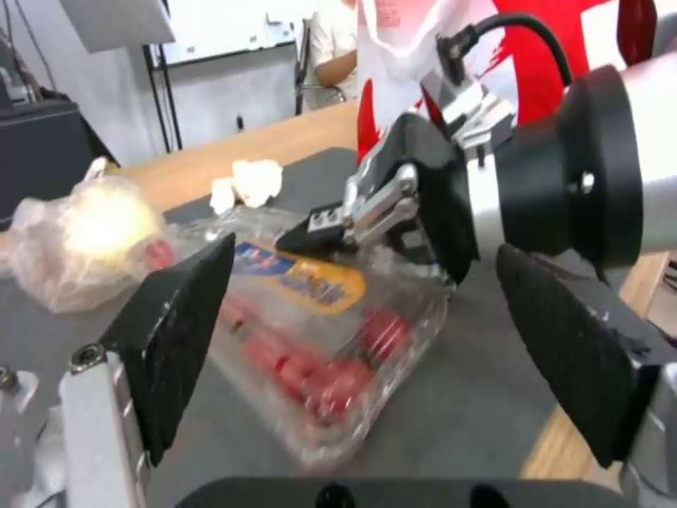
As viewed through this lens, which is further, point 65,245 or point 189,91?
point 189,91

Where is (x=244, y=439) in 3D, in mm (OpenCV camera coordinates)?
(-45, 66, 163)

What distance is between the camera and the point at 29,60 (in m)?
1.97

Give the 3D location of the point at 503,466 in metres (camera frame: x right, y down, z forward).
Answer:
(0.069, 0.066, 0.141)

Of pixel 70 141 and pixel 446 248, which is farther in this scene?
pixel 70 141

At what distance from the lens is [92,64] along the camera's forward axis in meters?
2.14

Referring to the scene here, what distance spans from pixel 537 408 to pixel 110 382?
0.560 ft

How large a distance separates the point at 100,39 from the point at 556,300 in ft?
6.14

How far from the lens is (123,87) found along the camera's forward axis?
227.6cm

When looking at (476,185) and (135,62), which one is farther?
(135,62)

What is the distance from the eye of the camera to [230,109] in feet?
9.15

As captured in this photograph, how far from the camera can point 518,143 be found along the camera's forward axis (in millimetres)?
139

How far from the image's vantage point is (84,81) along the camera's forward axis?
2.14 m

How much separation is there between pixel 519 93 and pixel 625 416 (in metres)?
0.23

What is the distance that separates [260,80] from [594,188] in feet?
10.07

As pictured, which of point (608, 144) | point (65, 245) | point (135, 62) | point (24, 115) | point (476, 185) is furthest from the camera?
point (135, 62)

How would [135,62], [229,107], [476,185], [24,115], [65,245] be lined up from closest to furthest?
[476,185]
[65,245]
[24,115]
[135,62]
[229,107]

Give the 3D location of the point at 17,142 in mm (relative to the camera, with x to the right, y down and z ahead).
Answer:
(-372, -97, 392)

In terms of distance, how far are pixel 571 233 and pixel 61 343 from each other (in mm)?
298

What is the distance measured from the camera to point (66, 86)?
2102 millimetres

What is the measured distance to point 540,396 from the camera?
16.5 centimetres

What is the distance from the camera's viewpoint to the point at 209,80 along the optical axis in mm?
2626

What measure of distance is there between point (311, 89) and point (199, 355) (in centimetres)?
209.7
